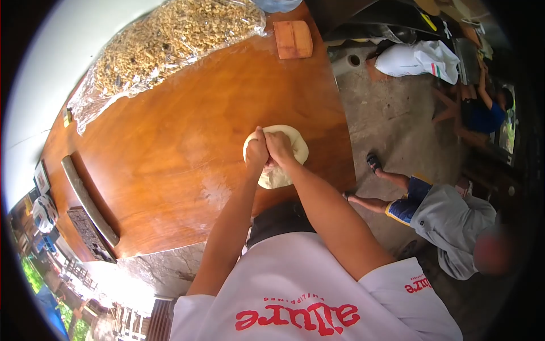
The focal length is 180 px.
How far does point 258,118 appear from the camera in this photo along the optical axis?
0.522 meters

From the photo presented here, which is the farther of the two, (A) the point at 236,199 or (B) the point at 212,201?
(B) the point at 212,201

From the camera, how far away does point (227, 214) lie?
1.159ft

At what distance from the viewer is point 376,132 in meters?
1.386

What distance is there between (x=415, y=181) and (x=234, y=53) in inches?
53.48

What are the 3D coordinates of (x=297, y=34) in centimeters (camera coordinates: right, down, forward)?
(7.8, -40.7, 40.7)

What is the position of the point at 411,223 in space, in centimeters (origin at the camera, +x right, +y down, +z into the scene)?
(92.5, 36.1, 84.2)

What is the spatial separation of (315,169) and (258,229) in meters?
0.287

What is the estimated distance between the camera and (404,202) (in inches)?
39.54

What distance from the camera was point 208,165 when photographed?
1.798 feet

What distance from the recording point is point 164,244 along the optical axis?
63.6 centimetres

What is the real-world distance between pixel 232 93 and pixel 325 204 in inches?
15.86

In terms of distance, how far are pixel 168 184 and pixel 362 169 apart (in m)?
1.581

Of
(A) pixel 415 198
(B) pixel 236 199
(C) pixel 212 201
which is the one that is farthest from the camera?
(A) pixel 415 198

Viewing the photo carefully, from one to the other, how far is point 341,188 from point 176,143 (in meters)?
0.635

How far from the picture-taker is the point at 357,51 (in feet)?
3.654

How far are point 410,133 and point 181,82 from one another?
2.059m

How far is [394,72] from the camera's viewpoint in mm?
1026

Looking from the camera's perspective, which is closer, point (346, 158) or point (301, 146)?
point (301, 146)

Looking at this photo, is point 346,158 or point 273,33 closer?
point 273,33

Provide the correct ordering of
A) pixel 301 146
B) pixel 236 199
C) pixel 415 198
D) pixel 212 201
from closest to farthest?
pixel 236 199 < pixel 301 146 < pixel 212 201 < pixel 415 198

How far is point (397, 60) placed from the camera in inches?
35.77

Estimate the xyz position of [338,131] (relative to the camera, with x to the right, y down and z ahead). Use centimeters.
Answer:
(22.7, -12.9, 56.4)
